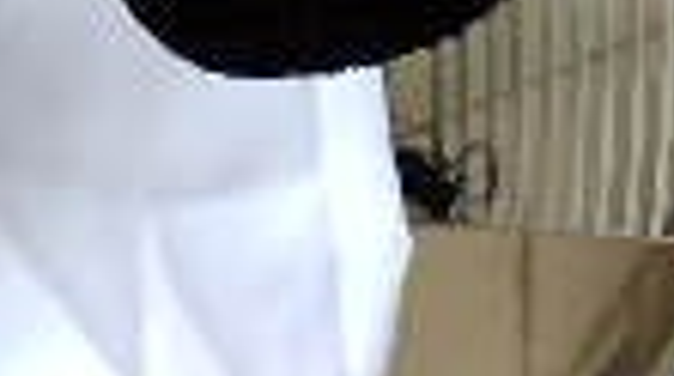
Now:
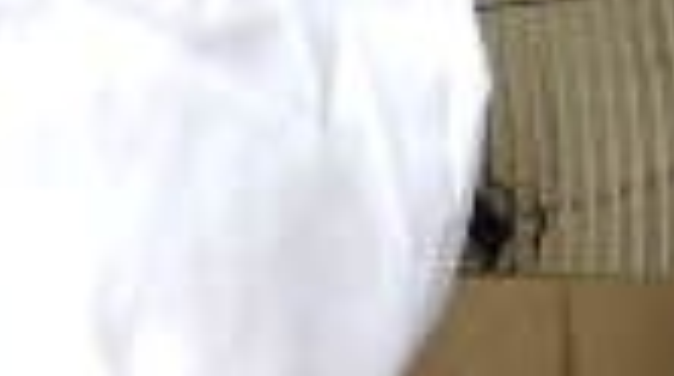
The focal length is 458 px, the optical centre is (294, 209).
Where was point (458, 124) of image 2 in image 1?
[382, 321]
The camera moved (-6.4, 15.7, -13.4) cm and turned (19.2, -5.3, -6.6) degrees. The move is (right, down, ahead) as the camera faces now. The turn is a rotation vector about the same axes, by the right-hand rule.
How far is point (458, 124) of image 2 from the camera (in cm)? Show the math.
Same point in image 1: (382, 321)
Lens distortion: too large to triangulate
Depth by eye ≈ 28.0 cm
